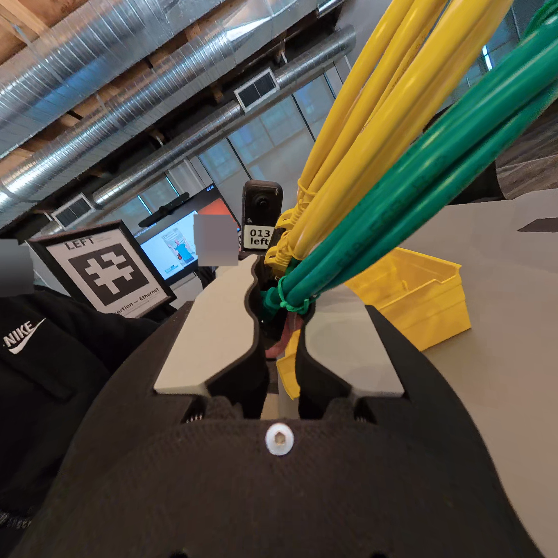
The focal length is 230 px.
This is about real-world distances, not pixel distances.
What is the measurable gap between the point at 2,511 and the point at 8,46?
3.778 m

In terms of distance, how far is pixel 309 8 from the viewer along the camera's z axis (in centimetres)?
270.9

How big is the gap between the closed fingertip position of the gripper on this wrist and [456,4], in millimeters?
112

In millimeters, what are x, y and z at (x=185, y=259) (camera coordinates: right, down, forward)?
(-1478, -305, 3691)

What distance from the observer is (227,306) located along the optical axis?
0.090 metres

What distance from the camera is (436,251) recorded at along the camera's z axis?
590 mm

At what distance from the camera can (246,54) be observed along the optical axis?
108.86 inches

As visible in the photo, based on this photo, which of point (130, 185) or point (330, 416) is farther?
point (130, 185)

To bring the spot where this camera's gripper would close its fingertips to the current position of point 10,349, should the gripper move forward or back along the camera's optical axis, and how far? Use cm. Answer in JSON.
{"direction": "forward", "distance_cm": 11.1}

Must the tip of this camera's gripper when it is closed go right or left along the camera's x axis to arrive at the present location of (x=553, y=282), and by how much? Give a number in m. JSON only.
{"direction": "right", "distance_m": 0.387}

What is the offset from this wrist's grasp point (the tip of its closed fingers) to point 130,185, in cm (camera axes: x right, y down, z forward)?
(-261.4, -163.8, 397.3)

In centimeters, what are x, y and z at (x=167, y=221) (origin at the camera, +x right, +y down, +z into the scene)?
(-170.0, -88.7, 358.1)

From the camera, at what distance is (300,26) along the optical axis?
3312 mm

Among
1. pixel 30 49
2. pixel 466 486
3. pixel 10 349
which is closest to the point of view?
pixel 466 486

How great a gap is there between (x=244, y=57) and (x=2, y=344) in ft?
12.196

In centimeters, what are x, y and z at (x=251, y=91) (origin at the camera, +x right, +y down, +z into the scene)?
(-43.7, -302.3, 376.7)

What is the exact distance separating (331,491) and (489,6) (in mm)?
96

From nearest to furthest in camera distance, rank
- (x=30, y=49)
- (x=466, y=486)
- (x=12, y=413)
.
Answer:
(x=466, y=486) → (x=12, y=413) → (x=30, y=49)

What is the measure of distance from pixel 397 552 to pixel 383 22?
11.7 centimetres

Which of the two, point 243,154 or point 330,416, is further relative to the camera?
point 243,154

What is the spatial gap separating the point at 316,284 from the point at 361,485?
0.154ft

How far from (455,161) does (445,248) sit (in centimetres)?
64.9

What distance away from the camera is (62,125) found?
9.993 feet

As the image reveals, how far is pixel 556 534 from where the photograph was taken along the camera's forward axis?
158 mm

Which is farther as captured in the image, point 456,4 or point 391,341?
point 391,341

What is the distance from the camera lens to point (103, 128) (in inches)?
105.95

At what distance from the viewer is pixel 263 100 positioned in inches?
151.91
